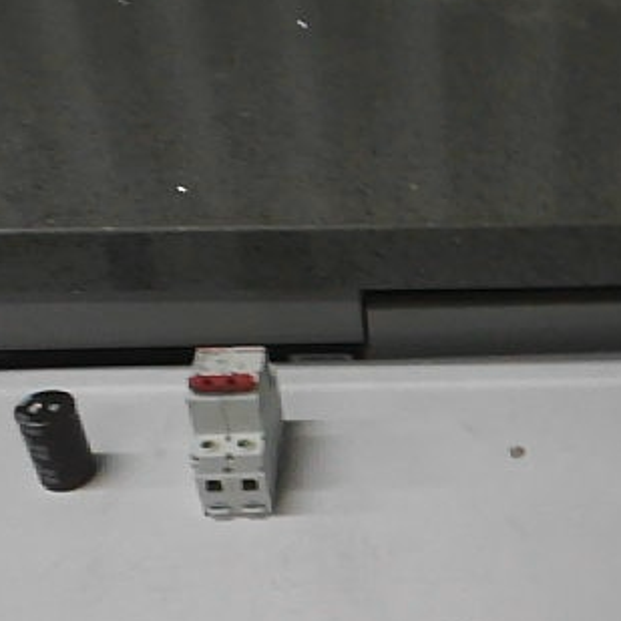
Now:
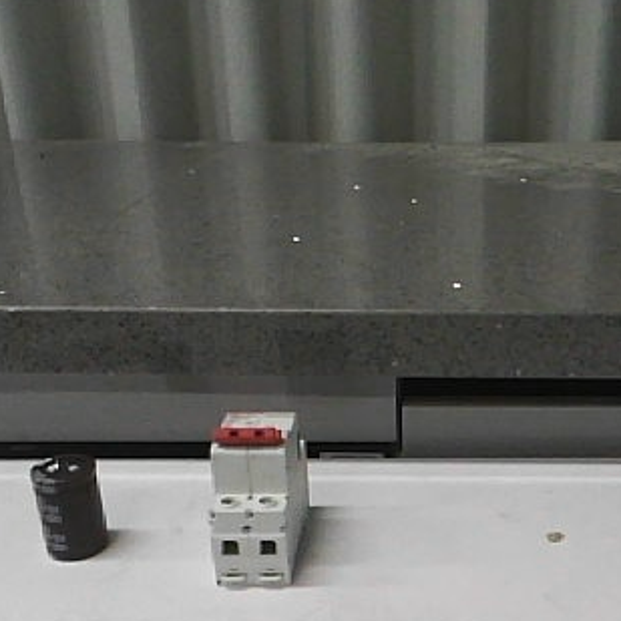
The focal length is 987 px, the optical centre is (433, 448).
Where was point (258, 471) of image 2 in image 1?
[233, 414]
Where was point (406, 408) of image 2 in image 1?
[372, 312]
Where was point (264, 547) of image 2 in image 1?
[245, 485]
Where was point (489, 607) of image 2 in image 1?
[457, 535]
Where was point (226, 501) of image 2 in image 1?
[205, 444]
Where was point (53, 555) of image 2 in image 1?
[45, 486]
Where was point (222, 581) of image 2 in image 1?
[208, 513]
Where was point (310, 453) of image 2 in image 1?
[279, 360]
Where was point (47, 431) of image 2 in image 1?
[16, 340]
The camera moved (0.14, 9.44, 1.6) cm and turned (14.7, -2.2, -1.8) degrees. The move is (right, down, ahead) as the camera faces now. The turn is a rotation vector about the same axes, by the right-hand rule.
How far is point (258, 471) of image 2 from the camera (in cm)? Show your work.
Same point in image 1: (233, 414)
Lens distortion: small
With the camera's turn undone = (233, 414) rotated by (-14.7, 2.2, 1.8) degrees = (265, 664)
Disparity in y = 664 - 471 = 193 px
Pixels from centre = 664 - 448 = 216 px
Depth = (focal length × move down - pixels from centre × move ahead) / disparity = (987 × 9.44 - 216 × 1.6) / 193 = (9317.28 - 345.6) / 193 = 8971.68 / 193 = 46.5 cm
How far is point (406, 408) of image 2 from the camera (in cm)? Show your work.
Same point in image 1: (372, 312)
Lens distortion: small
With the camera's turn undone = (372, 312) rotated by (-14.7, 2.2, 1.8) degrees = (411, 565)
Disparity in y = 565 - 408 = 157 px
Pixels from centre = 565 - 448 = 117 px
Depth = (focal length × move down - pixels from centre × move ahead) / disparity = (987 × 9.44 - 117 × 1.6) / 157 = (9317.28 - 187.2) / 157 = 9130.08 / 157 = 58.2 cm
